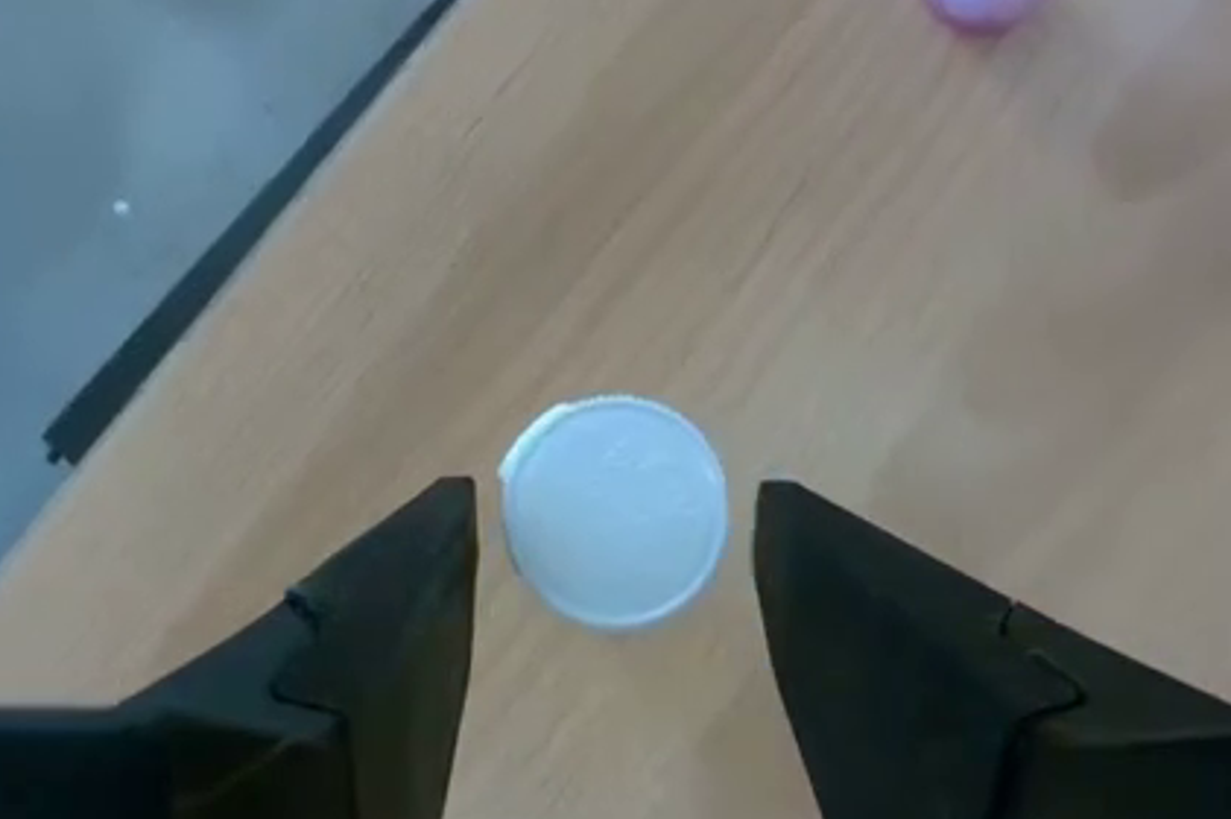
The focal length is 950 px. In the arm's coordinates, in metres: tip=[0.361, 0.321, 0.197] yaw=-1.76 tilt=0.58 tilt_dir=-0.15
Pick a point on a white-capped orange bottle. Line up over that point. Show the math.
White-capped orange bottle: at (612, 507)
Going straight down, the gripper lands at: (635, 527)
Error right in the image ~ -0.003 m
Error up in the image ~ 0.003 m
Image right, in the arm's axes = (cos(yaw), sin(yaw)) = (cos(-1.76), sin(-1.76)) = (-0.188, -0.982)
Image up, in the arm's axes = (-sin(yaw), cos(yaw)) = (0.982, -0.188)
Move = error right * image right + error up * image up = -0.003 * (-0.188, -0.982) + 0.003 * (0.982, -0.188) = (0.004, 0.002) m
New position = tip + move = (0.361, 0.321) + (0.004, 0.002) = (0.365, 0.323) m
Length of the move = sqrt(0.004**2 + 0.002**2) = 0.004 m
Lined up before moving (within 0.02 m)? 0.004 < 0.02, so yes
